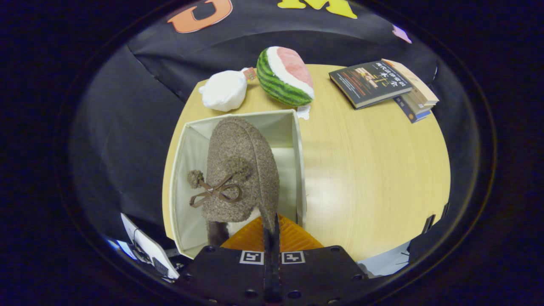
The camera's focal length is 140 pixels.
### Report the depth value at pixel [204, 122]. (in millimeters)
Close to 204 mm.

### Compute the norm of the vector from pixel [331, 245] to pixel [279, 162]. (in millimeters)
Somewhere around 271 mm.

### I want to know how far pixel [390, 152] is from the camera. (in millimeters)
Around 275 mm.

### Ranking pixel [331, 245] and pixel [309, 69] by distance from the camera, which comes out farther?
Pixel [309, 69] sits farther back.

